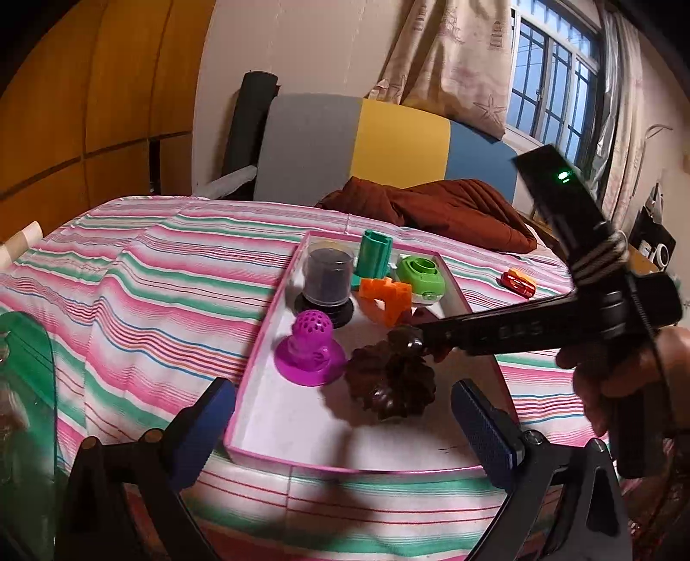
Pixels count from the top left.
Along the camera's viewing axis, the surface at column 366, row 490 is 12.7 cm out.
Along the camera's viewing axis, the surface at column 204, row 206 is 47.0 cm out.
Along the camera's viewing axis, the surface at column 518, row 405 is 18.7 cm out.
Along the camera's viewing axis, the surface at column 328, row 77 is 89.5 cm out.
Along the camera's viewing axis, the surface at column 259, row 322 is 23.4 cm out.
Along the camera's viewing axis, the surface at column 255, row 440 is 14.2 cm out.
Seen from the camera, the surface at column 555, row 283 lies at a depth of 47.6 cm.
